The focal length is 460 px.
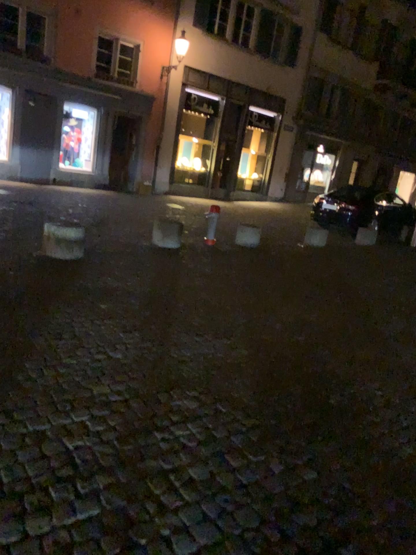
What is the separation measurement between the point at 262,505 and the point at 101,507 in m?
0.64

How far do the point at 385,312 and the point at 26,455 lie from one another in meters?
4.01

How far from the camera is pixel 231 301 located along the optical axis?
472 centimetres

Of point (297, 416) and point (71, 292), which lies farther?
point (71, 292)

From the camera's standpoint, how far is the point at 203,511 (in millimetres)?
1784

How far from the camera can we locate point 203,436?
7.54 feet

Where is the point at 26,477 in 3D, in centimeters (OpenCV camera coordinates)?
(-73, 83, 186)

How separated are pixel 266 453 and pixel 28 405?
1225 millimetres

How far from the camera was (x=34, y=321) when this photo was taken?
345 cm

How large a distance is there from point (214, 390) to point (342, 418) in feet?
2.50

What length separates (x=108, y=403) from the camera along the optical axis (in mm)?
2469

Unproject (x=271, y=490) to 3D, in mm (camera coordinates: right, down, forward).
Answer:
(272, 934, 1961)

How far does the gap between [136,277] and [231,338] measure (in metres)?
1.65

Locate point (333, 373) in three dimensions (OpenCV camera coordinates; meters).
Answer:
(0.91, 0.73, 3.31)

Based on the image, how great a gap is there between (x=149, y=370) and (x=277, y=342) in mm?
1258

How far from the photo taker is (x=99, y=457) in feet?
6.63

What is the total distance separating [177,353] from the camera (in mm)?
3262

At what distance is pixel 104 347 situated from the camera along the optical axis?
3.19 m

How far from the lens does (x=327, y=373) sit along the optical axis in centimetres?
329
